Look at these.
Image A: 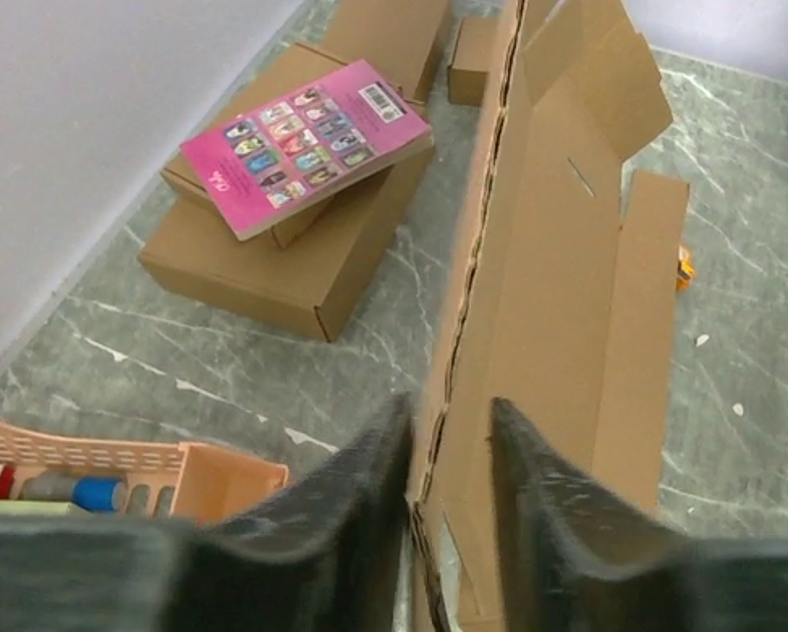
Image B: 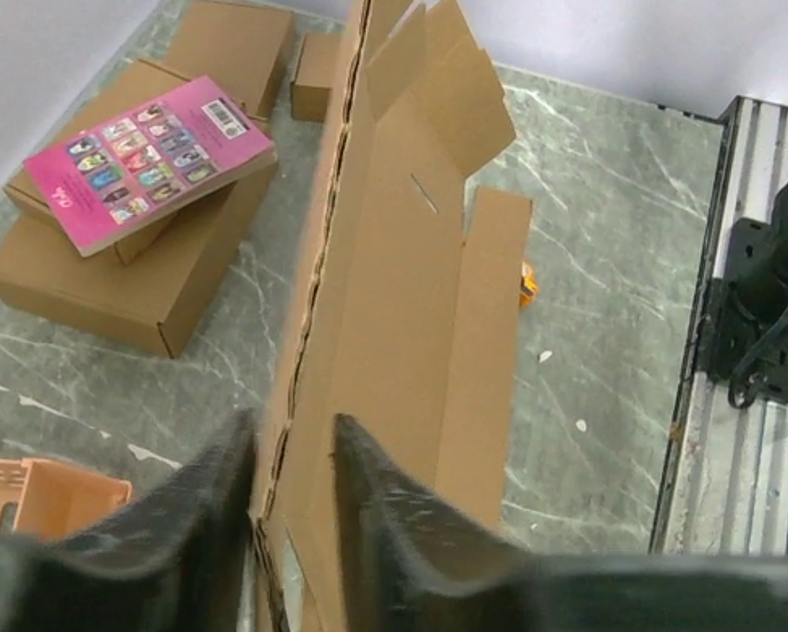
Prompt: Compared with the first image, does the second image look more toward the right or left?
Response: Right.

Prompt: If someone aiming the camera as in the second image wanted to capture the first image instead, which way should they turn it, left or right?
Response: Left.

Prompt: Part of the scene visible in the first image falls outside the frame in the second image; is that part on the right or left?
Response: Left.

